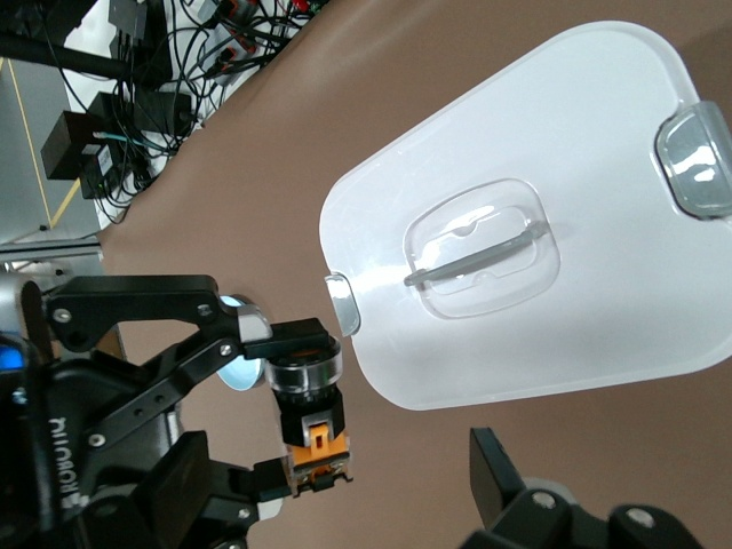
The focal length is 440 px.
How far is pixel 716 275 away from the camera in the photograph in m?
0.259

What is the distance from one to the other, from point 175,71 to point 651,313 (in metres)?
0.970

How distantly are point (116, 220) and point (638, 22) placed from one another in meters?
1.209

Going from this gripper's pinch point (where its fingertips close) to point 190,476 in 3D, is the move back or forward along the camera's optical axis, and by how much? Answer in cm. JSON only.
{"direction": "back", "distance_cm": 3.1}

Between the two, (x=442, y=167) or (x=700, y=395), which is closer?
(x=442, y=167)

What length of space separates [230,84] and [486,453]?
0.841m

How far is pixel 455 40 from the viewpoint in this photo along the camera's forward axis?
502 mm

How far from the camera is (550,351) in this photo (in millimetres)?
330

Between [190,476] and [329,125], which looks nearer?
[190,476]

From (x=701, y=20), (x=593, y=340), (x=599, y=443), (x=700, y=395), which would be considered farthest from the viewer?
(x=599, y=443)

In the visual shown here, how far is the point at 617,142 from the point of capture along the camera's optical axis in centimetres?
28.2

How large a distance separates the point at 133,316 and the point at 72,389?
0.038 metres

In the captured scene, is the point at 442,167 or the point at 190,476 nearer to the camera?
the point at 190,476

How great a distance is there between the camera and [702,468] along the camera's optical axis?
40.6cm

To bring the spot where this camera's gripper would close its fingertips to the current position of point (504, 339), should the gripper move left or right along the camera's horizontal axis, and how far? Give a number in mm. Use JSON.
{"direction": "right", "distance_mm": 120}

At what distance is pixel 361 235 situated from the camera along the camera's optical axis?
0.429 meters

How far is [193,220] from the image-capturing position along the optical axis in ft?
3.002

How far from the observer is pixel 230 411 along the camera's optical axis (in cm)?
92.0

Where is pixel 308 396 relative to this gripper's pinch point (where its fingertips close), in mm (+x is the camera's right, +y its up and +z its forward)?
(-18, 3, 46)

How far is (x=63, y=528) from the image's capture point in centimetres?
10.7

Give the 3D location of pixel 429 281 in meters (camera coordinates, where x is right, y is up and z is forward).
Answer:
(0.053, -0.005, 0.389)

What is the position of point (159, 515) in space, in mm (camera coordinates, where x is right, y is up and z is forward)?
(-55, -62, 115)

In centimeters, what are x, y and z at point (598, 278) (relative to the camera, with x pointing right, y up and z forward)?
(15.7, -0.1, 30.1)

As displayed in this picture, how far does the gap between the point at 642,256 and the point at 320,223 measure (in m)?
0.292

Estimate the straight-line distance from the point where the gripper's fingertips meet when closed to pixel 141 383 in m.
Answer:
0.097

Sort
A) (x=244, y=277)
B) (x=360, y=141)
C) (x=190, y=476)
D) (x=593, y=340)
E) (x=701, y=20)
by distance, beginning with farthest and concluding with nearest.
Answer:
1. (x=244, y=277)
2. (x=360, y=141)
3. (x=701, y=20)
4. (x=593, y=340)
5. (x=190, y=476)

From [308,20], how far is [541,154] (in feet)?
1.710
